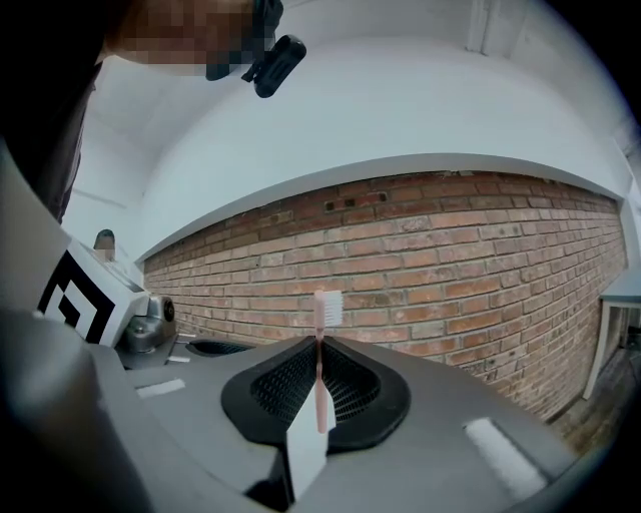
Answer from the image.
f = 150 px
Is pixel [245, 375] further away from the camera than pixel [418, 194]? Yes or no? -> no
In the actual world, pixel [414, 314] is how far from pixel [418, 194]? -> 396 millimeters
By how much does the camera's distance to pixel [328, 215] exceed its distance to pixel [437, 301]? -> 143 millimeters
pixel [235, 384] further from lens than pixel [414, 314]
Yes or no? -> no
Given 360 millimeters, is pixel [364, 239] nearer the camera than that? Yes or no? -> no
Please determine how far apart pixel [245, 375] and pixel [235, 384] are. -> 7 millimeters
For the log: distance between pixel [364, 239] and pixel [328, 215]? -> 157 millimeters
